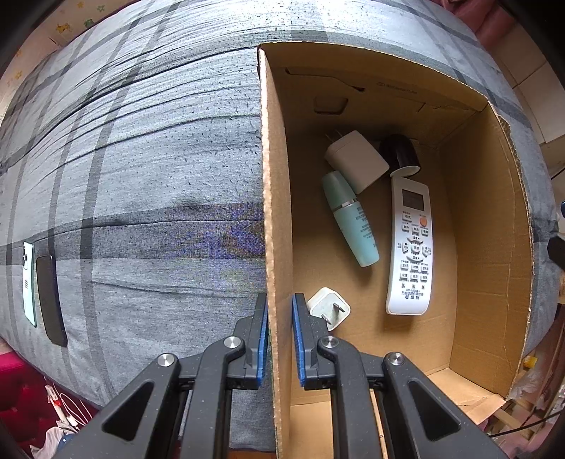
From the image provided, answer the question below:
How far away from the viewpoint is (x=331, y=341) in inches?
3.15

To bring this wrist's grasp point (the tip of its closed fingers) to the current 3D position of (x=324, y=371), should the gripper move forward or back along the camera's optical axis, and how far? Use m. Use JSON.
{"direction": "back", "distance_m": 0.063}

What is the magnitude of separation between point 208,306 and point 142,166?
0.594 ft

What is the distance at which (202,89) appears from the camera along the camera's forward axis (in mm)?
218

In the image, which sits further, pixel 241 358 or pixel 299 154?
pixel 299 154

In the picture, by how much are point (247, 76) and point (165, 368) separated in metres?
0.301

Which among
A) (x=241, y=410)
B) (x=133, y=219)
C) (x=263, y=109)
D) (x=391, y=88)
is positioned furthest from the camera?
(x=133, y=219)

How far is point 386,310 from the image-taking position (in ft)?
0.561

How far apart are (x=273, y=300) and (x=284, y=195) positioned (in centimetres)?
5.8

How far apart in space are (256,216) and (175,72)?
0.270 m

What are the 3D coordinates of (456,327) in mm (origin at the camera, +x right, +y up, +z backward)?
(215, -101, -182)

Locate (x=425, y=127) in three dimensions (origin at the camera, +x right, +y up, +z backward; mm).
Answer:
(158, 125, -170)

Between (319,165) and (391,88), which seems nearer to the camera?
(391,88)

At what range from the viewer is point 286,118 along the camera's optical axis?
0.176 meters

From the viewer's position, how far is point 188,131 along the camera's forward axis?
21.3cm

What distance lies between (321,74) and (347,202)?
0.108m

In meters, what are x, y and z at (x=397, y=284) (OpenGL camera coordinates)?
(0.104, -0.035, -0.169)

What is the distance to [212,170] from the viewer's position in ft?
0.683

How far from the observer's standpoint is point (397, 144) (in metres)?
0.175

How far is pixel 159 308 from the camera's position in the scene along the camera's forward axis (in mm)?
197

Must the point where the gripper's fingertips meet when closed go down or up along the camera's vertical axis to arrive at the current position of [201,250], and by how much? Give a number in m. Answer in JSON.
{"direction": "up", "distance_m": 0.029}

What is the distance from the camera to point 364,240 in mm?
174

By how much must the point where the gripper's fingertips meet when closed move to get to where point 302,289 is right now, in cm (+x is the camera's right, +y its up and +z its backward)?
(2.1, -0.6, -6.2)

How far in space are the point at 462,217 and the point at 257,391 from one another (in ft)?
0.954

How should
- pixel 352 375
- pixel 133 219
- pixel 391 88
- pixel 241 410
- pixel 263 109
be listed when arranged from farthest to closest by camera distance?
pixel 133 219 > pixel 241 410 > pixel 391 88 > pixel 263 109 > pixel 352 375

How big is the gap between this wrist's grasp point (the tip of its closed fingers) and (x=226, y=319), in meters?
0.088

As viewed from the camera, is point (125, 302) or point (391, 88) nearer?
point (391, 88)
